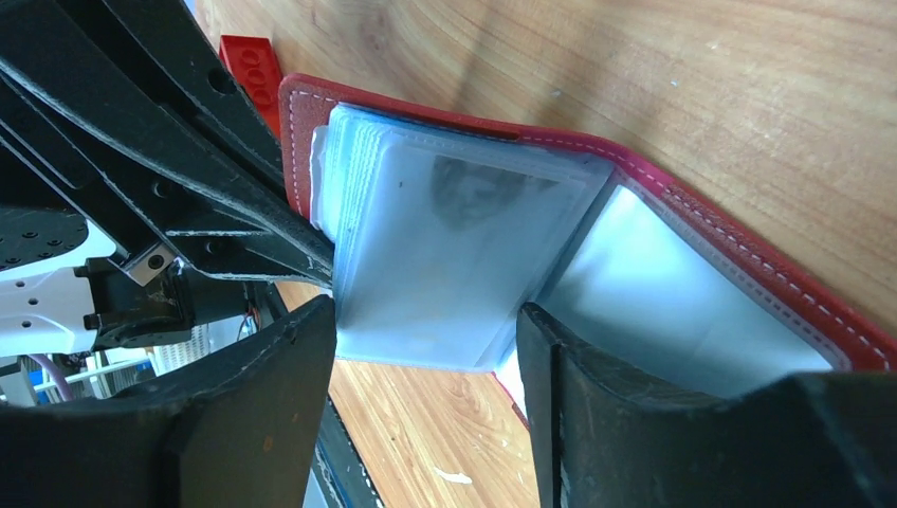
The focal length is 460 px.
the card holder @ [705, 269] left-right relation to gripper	Right
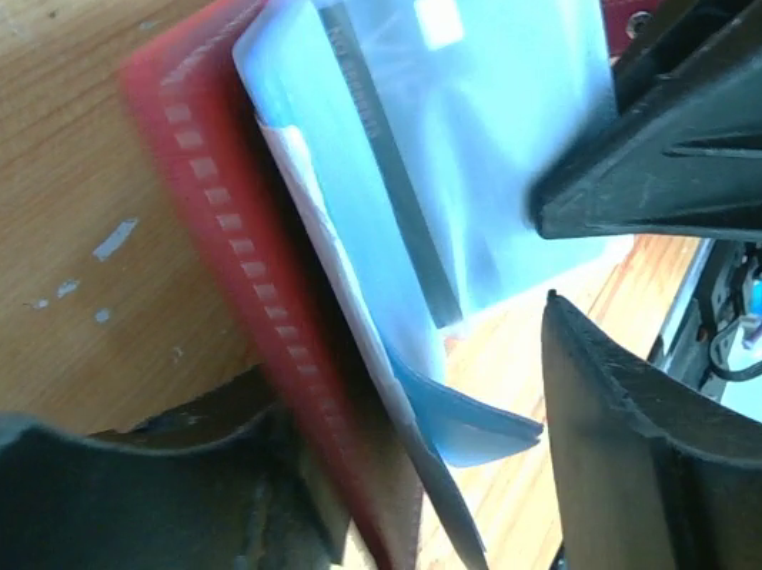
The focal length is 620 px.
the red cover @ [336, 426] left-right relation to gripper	Left
